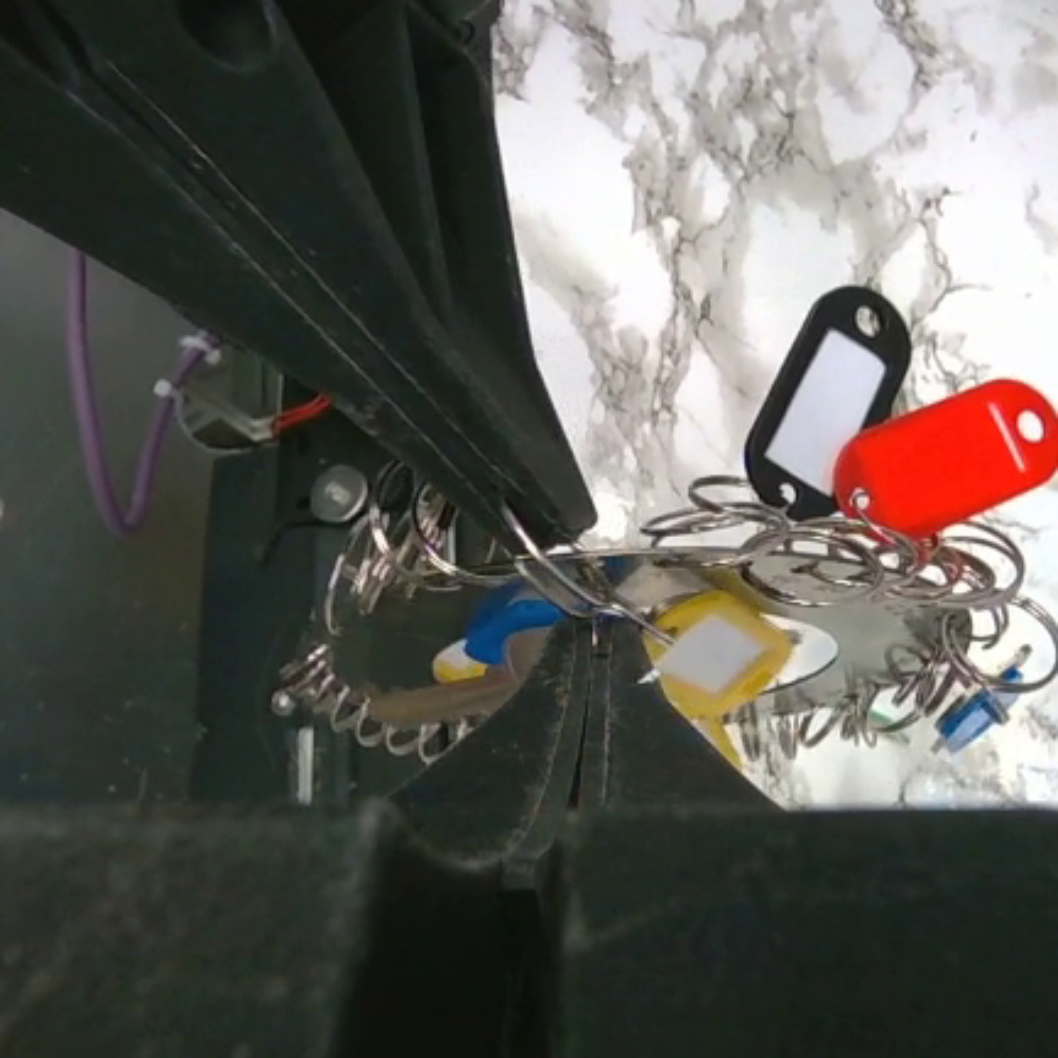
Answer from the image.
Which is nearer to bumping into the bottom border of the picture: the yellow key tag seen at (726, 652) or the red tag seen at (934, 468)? The yellow key tag
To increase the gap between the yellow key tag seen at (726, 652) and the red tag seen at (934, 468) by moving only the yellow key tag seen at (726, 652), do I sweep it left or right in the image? Left
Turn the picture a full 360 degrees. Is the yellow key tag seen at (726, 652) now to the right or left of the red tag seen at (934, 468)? Left
